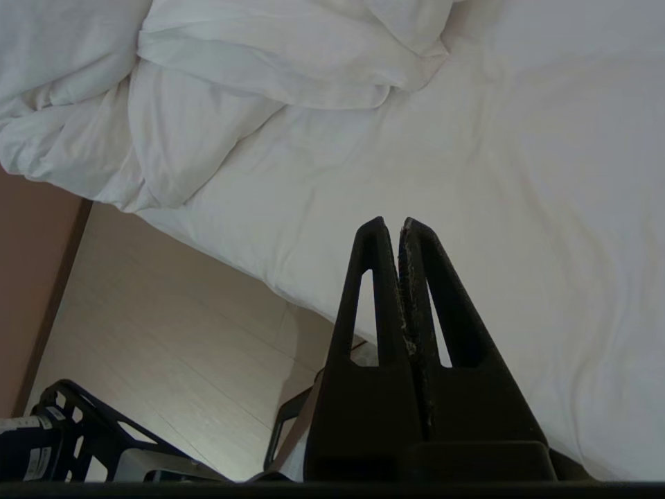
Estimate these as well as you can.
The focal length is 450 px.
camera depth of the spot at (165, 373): 158.3 centimeters
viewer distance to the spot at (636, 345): 28.9 centimeters
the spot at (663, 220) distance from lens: 29.0 centimeters
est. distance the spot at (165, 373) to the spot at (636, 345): 155.1 centimeters
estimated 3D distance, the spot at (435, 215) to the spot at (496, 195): 5.5 centimeters
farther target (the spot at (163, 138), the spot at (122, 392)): the spot at (122, 392)
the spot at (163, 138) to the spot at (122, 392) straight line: 148.3 centimeters
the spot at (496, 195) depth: 36.2 centimeters
